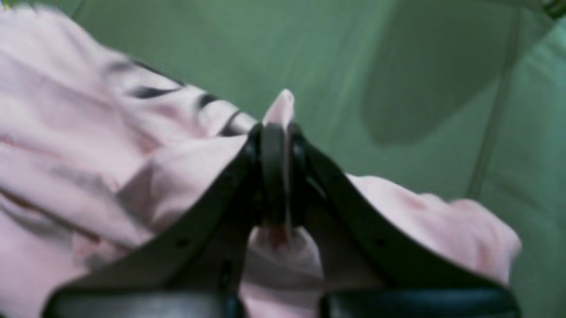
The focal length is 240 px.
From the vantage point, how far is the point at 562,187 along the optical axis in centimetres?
19.3

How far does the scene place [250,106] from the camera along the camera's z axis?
0.200 metres

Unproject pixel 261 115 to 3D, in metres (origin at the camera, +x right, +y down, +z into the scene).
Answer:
(-0.018, -0.036, 0.198)

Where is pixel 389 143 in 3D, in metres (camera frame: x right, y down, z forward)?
(0.086, -0.013, 0.196)

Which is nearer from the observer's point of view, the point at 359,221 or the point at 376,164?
the point at 359,221

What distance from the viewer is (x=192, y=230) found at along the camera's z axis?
0.061 m

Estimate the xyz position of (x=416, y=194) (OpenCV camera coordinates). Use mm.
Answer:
(103, 27, 188)

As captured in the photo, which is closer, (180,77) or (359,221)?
(359,221)

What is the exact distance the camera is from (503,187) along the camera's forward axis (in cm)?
19.1

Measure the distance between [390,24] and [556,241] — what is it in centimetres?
22.3

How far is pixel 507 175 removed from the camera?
0.635 ft

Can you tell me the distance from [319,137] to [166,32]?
160 mm

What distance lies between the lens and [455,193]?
0.189 metres

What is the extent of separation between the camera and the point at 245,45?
21.0cm

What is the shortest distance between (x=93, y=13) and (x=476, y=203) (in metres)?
0.354

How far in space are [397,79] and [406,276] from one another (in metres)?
0.199

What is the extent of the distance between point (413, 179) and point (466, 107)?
0.081 metres

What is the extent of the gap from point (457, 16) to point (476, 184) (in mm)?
156

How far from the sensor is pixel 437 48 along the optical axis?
215 millimetres

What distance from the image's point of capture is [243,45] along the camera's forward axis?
0.689ft
